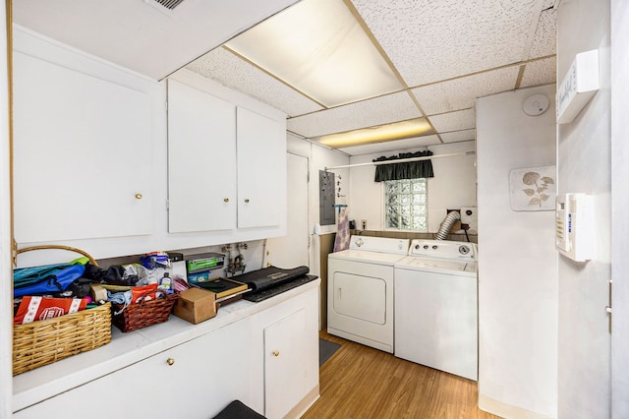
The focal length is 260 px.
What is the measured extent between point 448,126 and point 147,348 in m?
2.92

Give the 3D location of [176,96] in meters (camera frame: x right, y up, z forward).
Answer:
(-0.78, 0.64, 1.46)

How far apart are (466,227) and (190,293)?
9.71 ft

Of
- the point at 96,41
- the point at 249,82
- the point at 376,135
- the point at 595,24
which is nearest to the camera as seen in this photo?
the point at 595,24

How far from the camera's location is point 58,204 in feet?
3.47

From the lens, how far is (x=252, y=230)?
6.39ft

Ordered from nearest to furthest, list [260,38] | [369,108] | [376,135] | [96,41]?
[96,41] < [260,38] < [369,108] < [376,135]

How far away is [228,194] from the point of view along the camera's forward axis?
1.73m

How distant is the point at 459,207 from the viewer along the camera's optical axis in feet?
10.2

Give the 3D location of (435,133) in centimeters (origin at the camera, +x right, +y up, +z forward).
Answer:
(133, 84, 284)

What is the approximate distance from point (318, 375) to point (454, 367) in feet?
4.18

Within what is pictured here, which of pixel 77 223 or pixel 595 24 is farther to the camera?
pixel 77 223

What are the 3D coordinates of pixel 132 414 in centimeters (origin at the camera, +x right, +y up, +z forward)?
(-73, -82, 103)

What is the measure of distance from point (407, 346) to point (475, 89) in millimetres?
2388

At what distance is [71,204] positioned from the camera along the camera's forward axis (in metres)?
1.09

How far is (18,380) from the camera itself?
0.83 meters

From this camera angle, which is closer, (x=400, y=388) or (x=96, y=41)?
(x=96, y=41)

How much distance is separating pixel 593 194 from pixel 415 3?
3.04ft

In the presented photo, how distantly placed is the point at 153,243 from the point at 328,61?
4.61ft

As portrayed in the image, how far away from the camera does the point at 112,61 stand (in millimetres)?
1193

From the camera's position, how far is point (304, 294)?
1.98 metres

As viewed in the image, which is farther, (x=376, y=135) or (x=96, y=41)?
(x=376, y=135)

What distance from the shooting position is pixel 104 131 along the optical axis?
118cm
